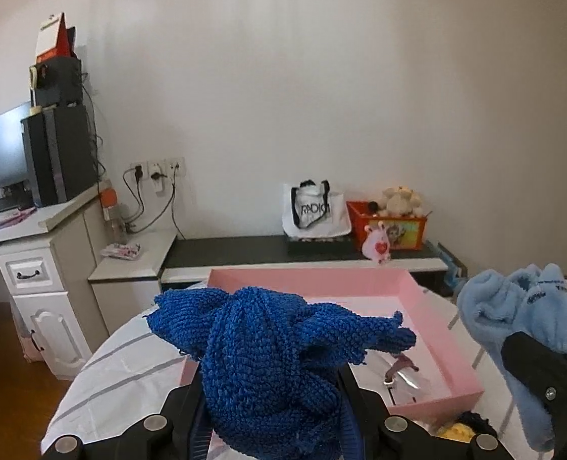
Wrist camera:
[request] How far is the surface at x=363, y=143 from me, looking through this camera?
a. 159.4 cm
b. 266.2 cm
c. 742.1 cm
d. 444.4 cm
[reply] a
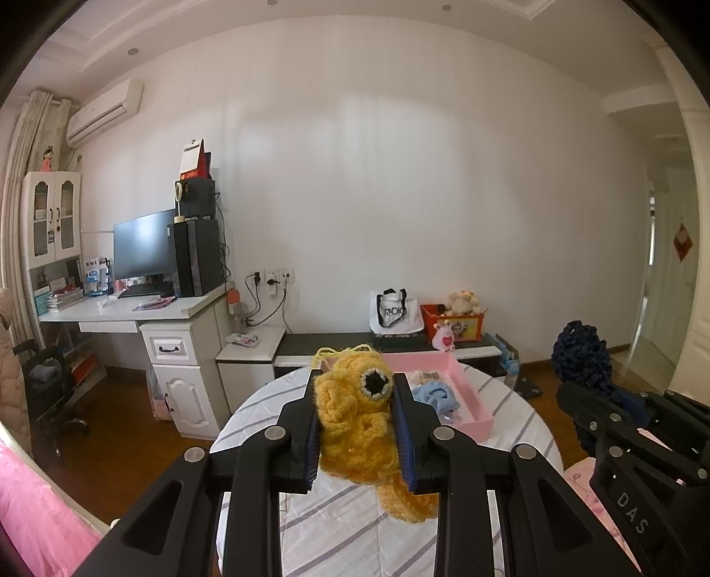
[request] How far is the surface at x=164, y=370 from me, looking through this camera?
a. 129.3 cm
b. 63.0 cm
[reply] a
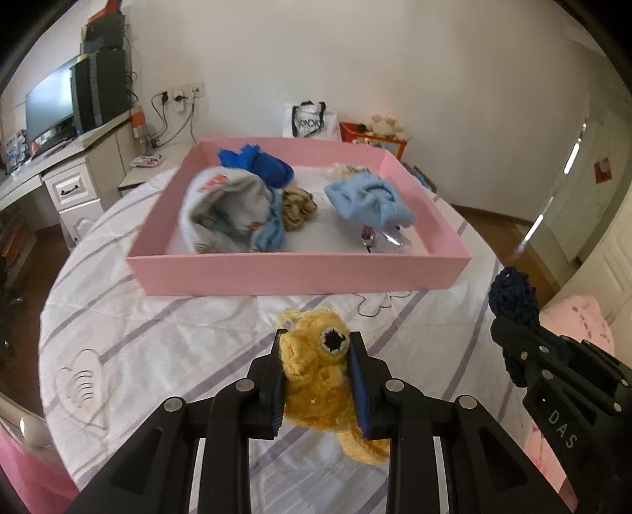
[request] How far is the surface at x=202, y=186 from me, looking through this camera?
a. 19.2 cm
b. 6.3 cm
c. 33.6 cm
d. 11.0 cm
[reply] a
